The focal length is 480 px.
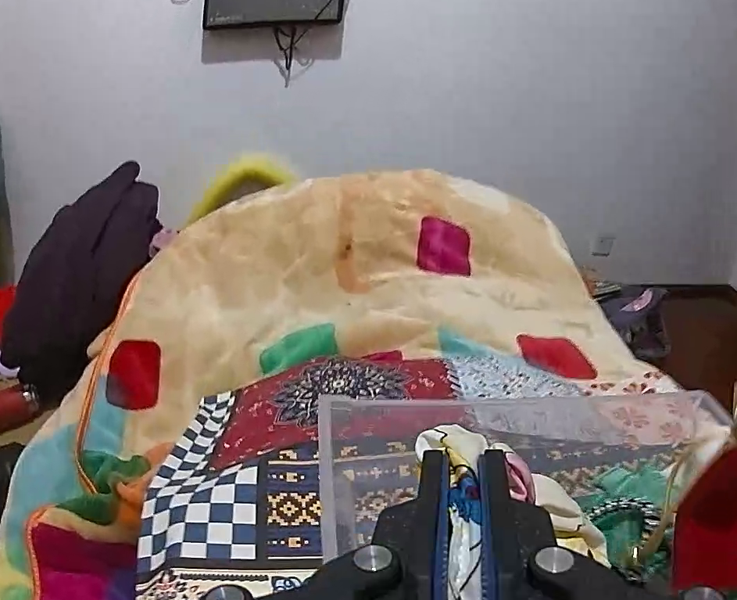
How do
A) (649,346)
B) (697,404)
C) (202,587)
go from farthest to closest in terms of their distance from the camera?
1. (649,346)
2. (697,404)
3. (202,587)

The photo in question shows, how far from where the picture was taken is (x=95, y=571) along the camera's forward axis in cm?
34.4

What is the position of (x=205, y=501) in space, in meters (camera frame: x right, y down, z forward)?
(-0.105, 0.118, 0.266)

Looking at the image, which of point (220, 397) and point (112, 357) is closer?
point (220, 397)

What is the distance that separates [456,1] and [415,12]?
13.0 cm

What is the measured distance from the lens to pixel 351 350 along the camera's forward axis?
517 millimetres

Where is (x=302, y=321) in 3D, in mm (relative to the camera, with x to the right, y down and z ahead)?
(-83, 26, 592)

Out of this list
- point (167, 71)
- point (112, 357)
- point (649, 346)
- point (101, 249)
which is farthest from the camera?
point (649, 346)

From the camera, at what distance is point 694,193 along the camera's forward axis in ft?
5.410

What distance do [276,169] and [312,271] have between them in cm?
86.6

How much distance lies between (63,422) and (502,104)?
145.0 cm

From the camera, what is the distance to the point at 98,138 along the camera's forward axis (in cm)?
129.3

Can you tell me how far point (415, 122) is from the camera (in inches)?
56.24

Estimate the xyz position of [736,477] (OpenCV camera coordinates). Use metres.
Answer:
(0.127, 0.061, 0.123)

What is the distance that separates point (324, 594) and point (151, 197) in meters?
0.913

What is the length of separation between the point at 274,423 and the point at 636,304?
51.81 inches

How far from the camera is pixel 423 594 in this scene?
6.8 centimetres

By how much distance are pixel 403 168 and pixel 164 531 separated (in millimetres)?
1383

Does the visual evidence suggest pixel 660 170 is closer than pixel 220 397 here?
No

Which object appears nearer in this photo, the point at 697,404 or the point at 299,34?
the point at 697,404

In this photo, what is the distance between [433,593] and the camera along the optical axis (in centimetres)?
6.9

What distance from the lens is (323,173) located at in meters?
1.470

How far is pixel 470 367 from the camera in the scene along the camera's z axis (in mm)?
451
